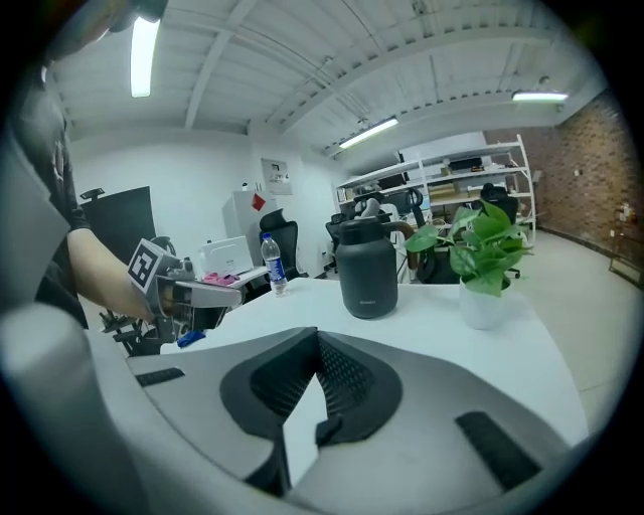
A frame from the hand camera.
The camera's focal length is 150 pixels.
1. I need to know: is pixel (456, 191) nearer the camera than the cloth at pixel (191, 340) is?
Nope
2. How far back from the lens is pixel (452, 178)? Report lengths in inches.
80.9 inches
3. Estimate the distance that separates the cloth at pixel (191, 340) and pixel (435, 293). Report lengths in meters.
0.684 meters
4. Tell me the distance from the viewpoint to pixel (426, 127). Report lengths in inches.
86.1 inches
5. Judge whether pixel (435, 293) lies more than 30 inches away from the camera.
Nope
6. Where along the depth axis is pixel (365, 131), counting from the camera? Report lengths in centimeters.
221.3 centimeters
